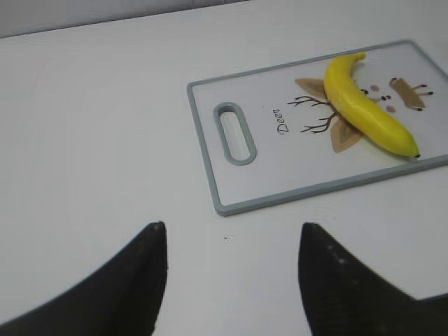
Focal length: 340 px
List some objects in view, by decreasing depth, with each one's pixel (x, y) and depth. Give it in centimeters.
1. yellow banana: [341, 90], 43.8 cm
2. white cutting board: [290, 163], 41.8 cm

